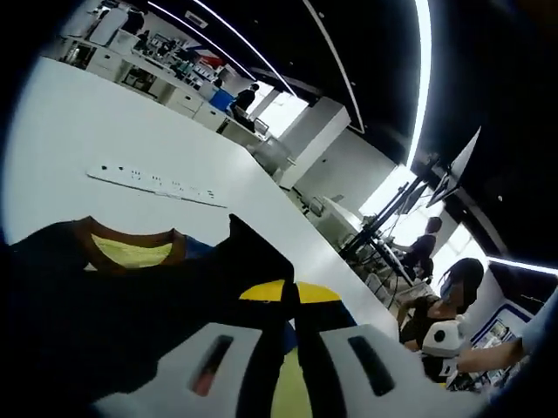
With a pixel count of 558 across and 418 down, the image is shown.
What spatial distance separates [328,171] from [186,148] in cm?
481.5

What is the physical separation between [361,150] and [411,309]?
4650 mm

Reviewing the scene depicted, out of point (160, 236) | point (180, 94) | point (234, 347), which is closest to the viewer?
point (234, 347)

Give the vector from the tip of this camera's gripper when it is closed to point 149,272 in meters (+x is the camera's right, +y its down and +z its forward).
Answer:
(-0.134, 0.017, 0.010)

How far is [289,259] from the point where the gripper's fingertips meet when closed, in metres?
0.27

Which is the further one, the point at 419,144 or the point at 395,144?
the point at 395,144

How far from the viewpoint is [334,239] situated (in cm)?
228.3

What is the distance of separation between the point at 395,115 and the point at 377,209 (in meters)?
2.42

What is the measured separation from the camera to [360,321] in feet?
1.14

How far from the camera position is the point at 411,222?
380.4cm

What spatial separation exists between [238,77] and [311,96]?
10.477 ft

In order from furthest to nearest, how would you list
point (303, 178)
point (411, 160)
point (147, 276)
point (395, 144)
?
point (303, 178) → point (395, 144) → point (411, 160) → point (147, 276)

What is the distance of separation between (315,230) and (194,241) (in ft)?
1.80

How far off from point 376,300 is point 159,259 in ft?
2.16

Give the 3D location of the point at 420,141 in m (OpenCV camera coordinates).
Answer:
(2.591, -1.225, 2.738)

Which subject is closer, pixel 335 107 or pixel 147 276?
pixel 147 276

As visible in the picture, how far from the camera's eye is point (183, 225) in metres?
0.23

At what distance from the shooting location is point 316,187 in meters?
5.04

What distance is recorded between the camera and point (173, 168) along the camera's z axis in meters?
0.32

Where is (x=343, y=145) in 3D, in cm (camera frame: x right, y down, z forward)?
(160.7, -167.4, 491.1)

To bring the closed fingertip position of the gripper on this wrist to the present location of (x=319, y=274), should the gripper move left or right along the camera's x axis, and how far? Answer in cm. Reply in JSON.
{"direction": "right", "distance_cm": 8.0}

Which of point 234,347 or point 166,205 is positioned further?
point 166,205

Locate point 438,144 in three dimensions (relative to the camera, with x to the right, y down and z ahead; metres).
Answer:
(2.859, -1.122, 2.454)

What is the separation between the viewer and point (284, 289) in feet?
0.34

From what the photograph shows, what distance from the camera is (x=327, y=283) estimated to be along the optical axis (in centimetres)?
41.0

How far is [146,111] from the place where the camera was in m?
0.41

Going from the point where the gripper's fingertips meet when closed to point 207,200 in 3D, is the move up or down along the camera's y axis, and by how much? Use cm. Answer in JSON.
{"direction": "up", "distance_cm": 5.7}
